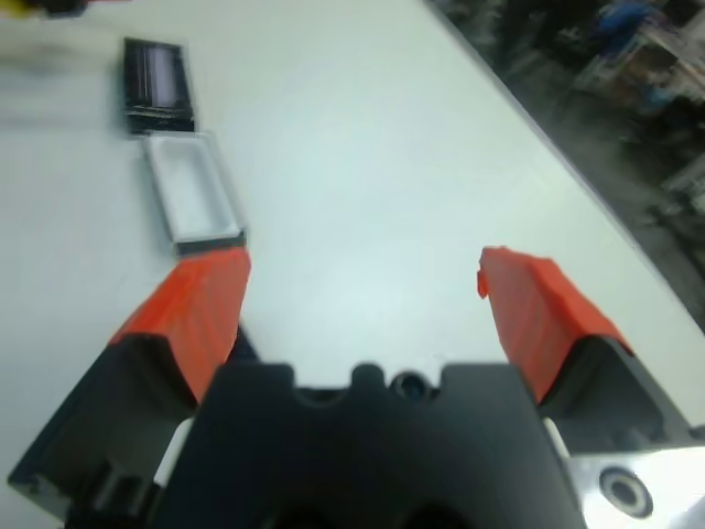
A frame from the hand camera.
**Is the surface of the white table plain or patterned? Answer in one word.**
Plain

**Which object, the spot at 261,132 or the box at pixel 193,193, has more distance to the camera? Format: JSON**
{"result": "spot at 261,132"}

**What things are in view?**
Gripper with two jaws, open white box or tray, black box-like item, white table, cluttered background

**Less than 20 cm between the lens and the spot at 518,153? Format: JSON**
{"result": false}

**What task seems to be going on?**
A gripper with open jaws seems to be reaching toward small box-like items on a white table.

